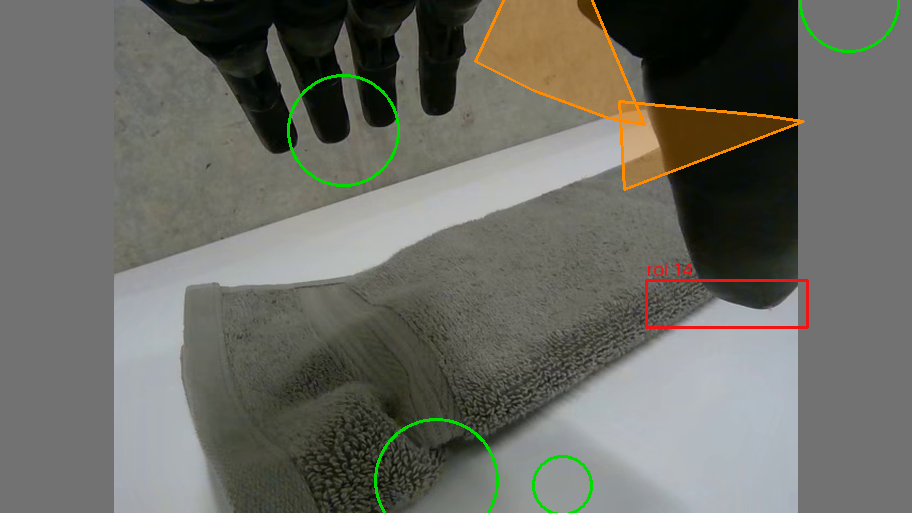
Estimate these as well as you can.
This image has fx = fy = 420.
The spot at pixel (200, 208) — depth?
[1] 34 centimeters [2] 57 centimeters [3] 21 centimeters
[2]

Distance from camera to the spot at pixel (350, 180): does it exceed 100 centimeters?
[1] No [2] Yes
[1]

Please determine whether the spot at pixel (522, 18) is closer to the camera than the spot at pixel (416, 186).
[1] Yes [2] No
[2]

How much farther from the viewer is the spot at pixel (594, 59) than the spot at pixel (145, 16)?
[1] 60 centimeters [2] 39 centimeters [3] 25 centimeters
[2]

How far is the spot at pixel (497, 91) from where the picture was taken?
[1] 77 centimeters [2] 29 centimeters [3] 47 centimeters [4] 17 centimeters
[1]

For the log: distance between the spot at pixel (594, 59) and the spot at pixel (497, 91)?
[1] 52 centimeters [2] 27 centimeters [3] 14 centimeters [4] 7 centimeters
[2]

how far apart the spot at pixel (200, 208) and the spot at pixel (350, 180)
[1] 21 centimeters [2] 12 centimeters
[1]

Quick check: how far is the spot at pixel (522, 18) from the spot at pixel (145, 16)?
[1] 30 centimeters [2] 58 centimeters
[2]

